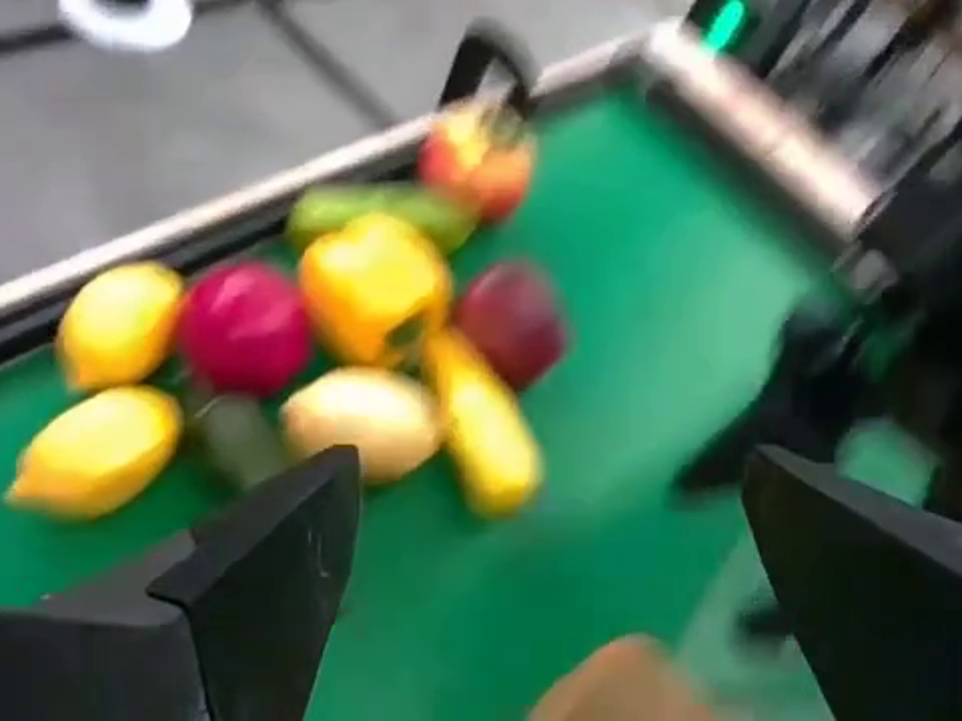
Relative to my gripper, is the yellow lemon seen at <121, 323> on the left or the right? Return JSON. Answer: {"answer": "left"}
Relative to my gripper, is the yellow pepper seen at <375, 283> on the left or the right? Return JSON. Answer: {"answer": "left"}
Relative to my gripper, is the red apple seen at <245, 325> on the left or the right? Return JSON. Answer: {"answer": "left"}
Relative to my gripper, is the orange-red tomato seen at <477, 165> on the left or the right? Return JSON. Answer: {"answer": "left"}
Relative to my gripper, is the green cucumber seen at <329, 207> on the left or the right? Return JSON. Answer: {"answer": "left"}
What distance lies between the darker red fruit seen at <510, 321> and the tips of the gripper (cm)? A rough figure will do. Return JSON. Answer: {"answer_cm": 28}
